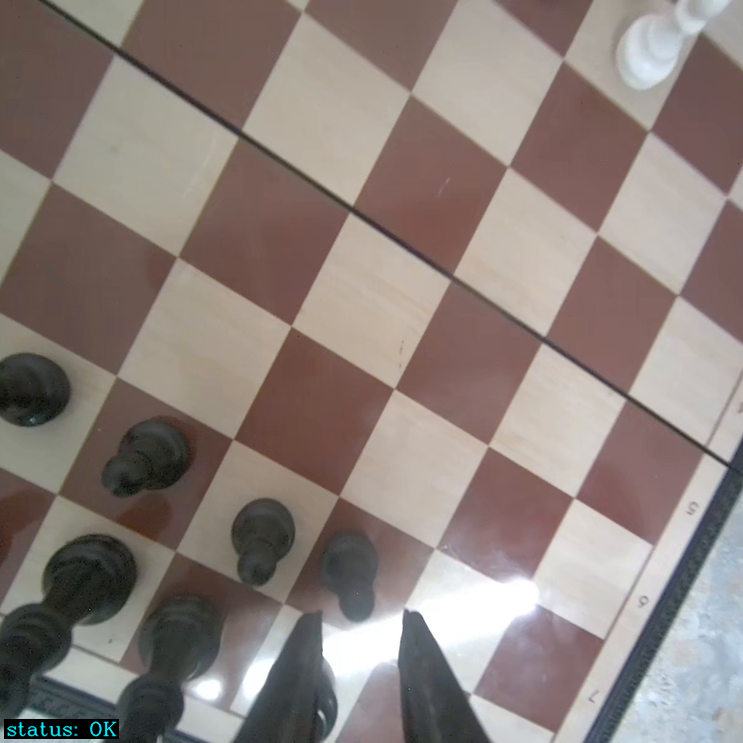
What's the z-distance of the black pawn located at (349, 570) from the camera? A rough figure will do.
about 11 centimetres
